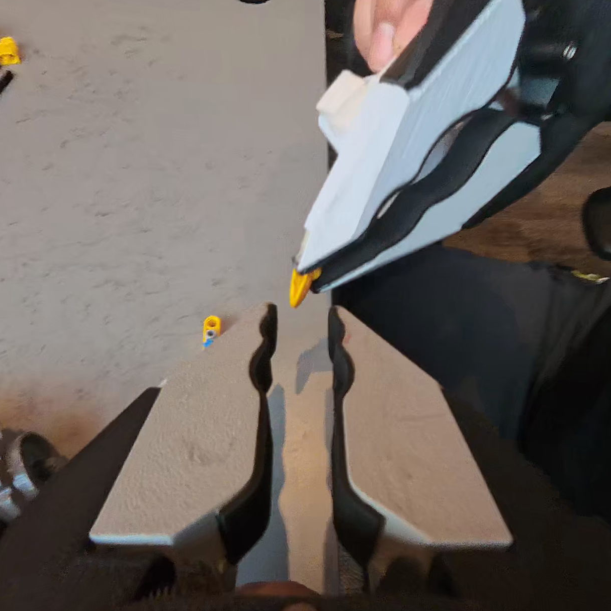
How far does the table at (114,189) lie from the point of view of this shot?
around 25.8 cm

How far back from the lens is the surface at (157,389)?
around 9.2 cm

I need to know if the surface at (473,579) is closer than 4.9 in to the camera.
yes

